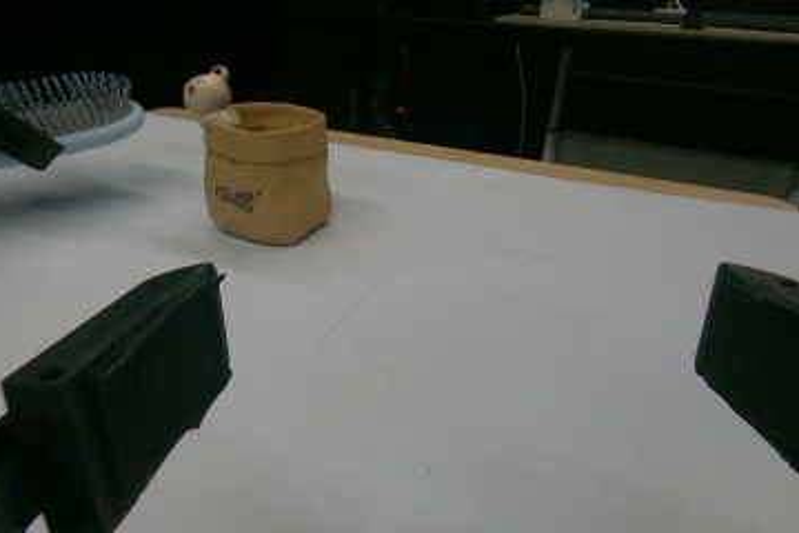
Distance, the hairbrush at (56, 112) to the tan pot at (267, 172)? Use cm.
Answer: About 18.9 cm.
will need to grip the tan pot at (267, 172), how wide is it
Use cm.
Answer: About 7.8 cm.
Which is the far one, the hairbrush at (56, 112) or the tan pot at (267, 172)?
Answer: The hairbrush.
